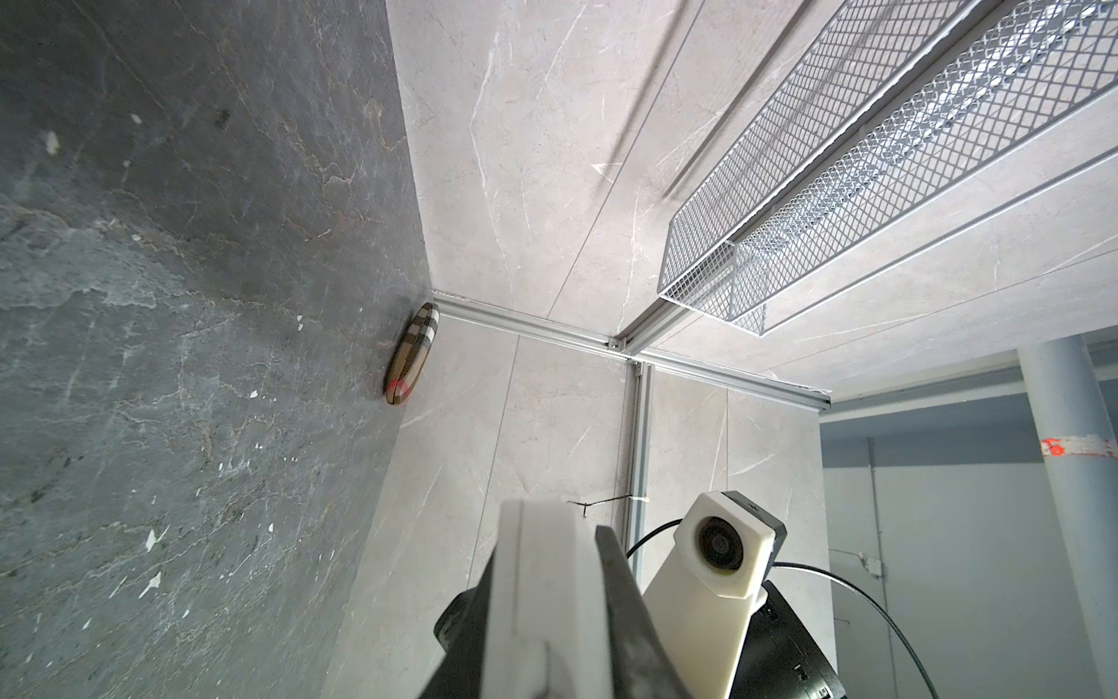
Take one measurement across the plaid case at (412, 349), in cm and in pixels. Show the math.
Actual size ≈ 15.0 cm
Opposite edges: (392, 403), (430, 302)
Size in pixels = √((430 − 392)² + (403 − 302)²) = 108 px
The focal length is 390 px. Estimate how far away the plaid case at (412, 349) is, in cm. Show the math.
Distance = focal length × actual size ÷ size in pixels = 390 × 15.0 ÷ 108 = 54.2 cm
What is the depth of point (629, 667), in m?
0.06
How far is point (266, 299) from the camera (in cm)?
22.3
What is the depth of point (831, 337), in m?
0.69
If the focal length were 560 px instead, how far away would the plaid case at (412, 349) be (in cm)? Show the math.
Distance = focal length × actual size ÷ size in pixels = 560 × 15.0 ÷ 108 = 77.8 cm
